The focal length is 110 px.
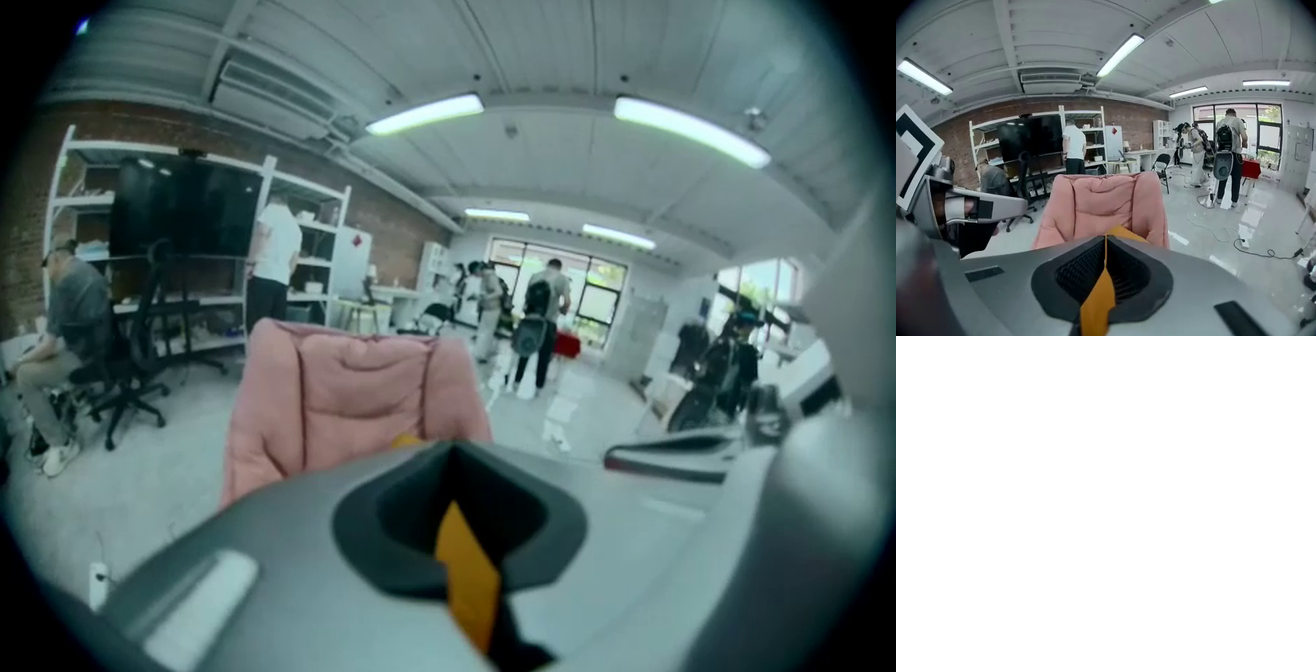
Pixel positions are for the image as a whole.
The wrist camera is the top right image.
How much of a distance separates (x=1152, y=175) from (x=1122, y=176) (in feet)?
0.565

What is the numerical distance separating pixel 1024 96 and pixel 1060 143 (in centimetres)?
166.0

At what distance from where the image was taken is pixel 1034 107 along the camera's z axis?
2.535 m

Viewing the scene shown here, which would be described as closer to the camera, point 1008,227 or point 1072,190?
point 1072,190

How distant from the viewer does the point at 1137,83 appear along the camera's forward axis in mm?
3070

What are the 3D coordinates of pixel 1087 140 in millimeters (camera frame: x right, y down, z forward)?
(-542, -800, 3254)

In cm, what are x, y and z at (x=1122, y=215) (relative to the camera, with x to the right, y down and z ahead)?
(8.9, 26.3, 59.9)

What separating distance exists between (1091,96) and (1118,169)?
235.2 cm

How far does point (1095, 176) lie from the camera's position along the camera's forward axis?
0.714 meters

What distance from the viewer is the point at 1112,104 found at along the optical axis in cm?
354.7

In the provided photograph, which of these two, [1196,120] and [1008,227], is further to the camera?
[1196,120]

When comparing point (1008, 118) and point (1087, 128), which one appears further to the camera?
point (1087, 128)

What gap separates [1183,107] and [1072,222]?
578.0 cm

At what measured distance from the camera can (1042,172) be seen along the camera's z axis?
228.3 centimetres

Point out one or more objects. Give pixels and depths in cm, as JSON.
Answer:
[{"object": "armchair", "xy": [1100, 204], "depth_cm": 62.8}]

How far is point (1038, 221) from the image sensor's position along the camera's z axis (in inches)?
60.74

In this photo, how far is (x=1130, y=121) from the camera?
12.824 ft

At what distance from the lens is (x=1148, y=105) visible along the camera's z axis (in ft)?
13.502
